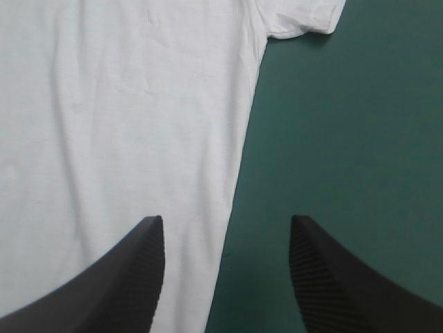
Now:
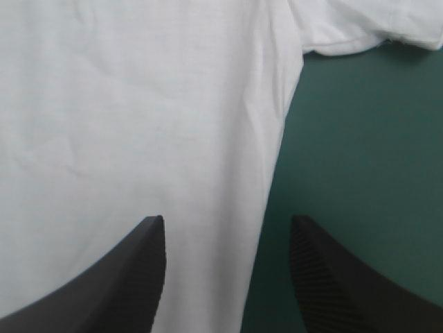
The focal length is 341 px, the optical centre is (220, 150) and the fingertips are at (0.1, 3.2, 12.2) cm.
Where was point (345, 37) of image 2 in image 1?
[286, 30]
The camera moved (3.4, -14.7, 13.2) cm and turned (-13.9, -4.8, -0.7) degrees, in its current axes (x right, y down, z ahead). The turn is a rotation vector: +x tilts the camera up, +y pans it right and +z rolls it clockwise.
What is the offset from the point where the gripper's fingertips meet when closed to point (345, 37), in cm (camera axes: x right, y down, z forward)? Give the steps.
In image 1: (286, 30)
Lens distortion: small
Without the rotation = (286, 30) rotated by (13.9, 4.8, 0.7) degrees = (329, -77)
Shift in y = -77 - 37 = -114 px
Pixels from centre = -77 - 150 = -227 px
Depth = (focal length * move down - pixels from centre * move ahead) / shift = (341 * (-14.7) - (-227) * 13.2) / (-114) = (-5012.7 - (-2996.4)) / (-114) = -2016.3 / (-114) = 17.7 cm
Right of the camera = (x - centre x) * depth / focal length = (345 - 220) * 17.7 / 341 = 6.5 cm
Down from the camera = (y - centre y) * depth / focal length = (37 - 150) * 17.7 / 341 = -5.9 cm
Offset = (right, down, depth) - fingertips = (6.5, -5.9, 17.7) - (0.1, 3.2, 12.2) = (6.4, -9.1, 5.5) cm
Between the fingers? no
